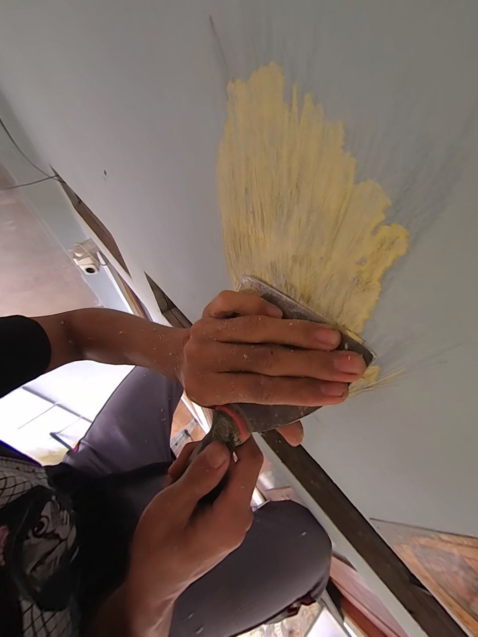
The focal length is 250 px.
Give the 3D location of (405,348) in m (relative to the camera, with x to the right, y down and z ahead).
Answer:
(0.075, 0.013, 0.111)

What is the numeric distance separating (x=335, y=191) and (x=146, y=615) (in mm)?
282

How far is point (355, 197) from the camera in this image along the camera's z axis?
92 mm

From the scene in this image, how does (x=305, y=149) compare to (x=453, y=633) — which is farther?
(x=453, y=633)

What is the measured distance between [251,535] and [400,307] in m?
0.54

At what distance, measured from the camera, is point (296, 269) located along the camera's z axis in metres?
0.14

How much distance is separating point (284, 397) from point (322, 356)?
3.2cm

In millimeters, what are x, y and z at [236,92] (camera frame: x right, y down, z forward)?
(-1, -97, 105)

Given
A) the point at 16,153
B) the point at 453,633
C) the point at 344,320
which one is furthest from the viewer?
the point at 16,153

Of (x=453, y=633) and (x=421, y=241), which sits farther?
(x=453, y=633)

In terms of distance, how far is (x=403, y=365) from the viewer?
11.8 centimetres

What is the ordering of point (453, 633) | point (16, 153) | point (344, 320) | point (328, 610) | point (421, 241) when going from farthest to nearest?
point (328, 610)
point (16, 153)
point (453, 633)
point (344, 320)
point (421, 241)

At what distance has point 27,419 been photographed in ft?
5.14

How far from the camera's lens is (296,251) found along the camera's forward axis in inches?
5.15

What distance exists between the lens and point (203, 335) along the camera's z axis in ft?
0.55

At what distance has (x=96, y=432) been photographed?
21.48 inches

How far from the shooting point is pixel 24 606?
20.2 centimetres

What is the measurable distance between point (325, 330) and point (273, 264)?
51 mm

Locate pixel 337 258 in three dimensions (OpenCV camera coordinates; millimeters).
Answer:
(45, -28, 113)

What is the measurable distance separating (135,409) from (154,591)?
0.47 m

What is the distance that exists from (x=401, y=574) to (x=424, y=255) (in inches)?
18.89

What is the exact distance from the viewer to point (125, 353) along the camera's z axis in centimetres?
30.4

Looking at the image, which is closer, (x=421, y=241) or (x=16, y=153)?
(x=421, y=241)
